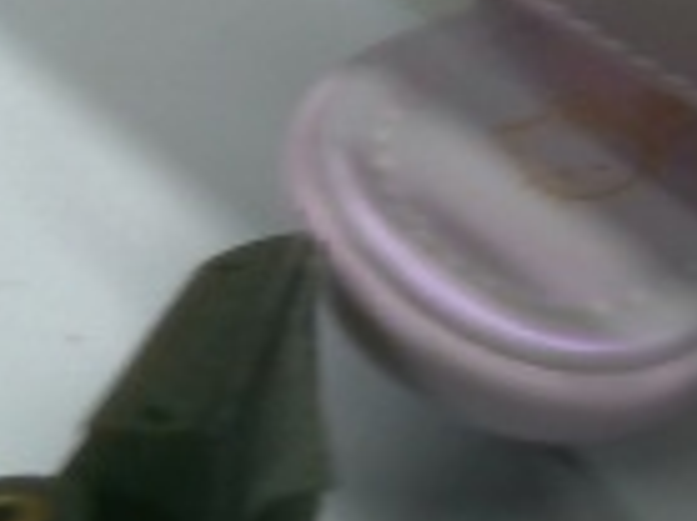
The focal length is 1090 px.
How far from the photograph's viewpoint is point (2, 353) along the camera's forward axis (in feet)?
0.450

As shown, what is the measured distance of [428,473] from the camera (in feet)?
0.429

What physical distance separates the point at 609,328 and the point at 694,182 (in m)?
0.021

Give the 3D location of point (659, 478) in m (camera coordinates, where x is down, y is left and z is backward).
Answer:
(0.027, -0.039, -0.131)

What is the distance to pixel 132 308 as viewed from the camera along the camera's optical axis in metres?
0.141

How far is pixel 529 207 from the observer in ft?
0.330

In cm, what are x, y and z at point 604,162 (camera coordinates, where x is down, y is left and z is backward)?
(-1.0, -2.6, -10.6)

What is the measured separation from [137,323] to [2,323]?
16 mm

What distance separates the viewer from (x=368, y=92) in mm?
112

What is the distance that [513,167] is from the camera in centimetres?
10.4

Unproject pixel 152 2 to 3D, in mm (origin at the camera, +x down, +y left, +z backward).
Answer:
(-39, 29, -170)

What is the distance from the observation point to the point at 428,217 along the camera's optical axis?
3.91 inches

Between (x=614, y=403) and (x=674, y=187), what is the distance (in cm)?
2.4

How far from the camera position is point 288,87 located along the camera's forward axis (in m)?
0.162

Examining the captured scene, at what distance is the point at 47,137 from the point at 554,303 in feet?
0.284

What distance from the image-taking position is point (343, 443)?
133 mm
